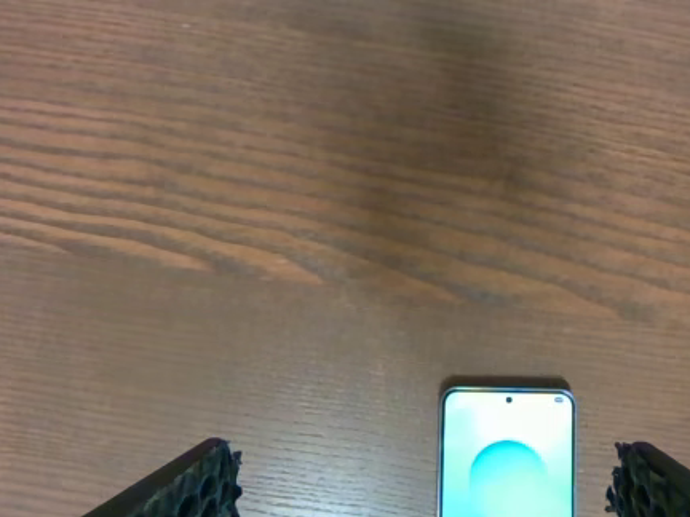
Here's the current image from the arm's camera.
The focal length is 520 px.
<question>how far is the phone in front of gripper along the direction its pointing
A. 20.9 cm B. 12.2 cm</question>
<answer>B. 12.2 cm</answer>
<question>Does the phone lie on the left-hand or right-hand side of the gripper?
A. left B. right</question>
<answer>B. right</answer>
